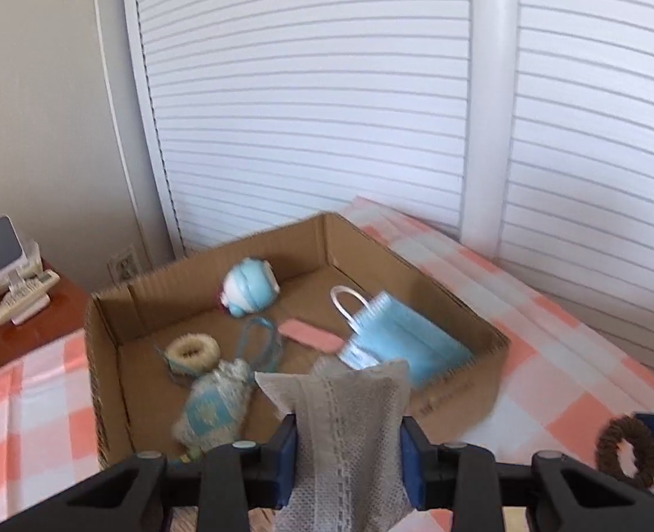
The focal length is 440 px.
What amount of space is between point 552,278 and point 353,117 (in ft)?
1.103

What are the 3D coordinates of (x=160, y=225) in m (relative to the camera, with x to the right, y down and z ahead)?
(-0.419, -0.109, 1.039)

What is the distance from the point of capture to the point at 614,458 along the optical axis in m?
0.166

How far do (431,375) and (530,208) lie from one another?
282 millimetres

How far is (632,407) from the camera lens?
0.899 ft

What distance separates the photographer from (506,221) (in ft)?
1.556

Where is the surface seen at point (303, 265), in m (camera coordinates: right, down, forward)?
(-0.024, -0.001, 0.456)

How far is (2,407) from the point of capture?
0.332 meters

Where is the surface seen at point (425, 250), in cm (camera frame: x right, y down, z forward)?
(11.3, -1.9, 49.6)

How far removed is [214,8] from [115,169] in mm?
453

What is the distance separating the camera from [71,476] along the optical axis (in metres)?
0.270

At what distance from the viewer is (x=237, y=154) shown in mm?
768

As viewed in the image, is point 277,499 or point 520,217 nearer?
point 277,499

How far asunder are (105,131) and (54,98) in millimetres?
153

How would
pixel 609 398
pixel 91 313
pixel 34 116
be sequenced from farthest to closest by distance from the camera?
pixel 34 116
pixel 91 313
pixel 609 398

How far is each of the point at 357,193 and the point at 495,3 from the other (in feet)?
1.142

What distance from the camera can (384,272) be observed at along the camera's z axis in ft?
1.239

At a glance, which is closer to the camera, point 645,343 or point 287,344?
point 287,344

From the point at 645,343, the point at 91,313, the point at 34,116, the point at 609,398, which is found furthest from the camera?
the point at 34,116

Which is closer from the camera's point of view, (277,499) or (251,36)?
(277,499)

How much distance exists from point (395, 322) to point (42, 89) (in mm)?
870

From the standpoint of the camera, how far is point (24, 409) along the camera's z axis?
0.331m

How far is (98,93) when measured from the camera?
31.94 inches
